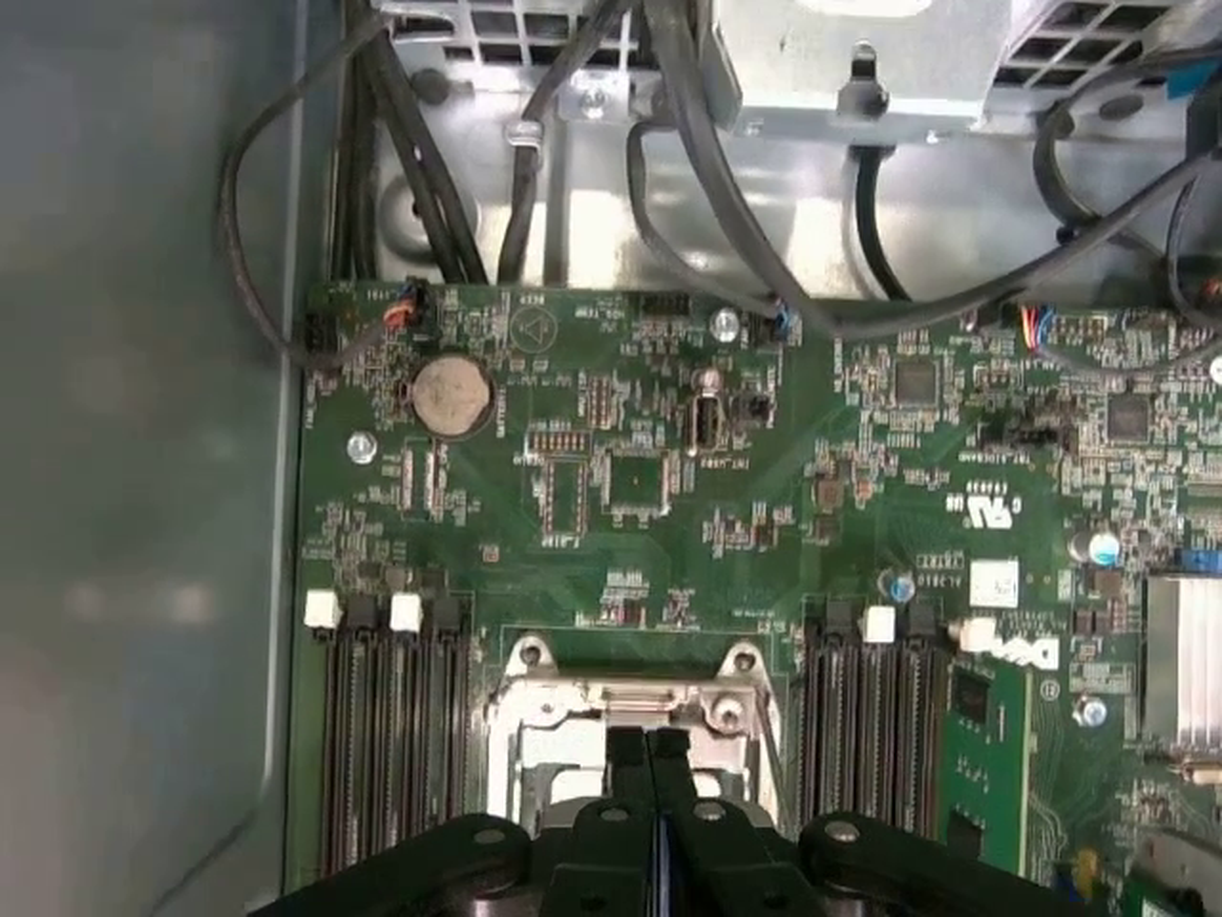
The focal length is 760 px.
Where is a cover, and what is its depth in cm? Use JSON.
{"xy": [556, 702], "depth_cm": 19.2}
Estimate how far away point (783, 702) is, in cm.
19.8
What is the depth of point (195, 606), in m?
0.155
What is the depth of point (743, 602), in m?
0.199
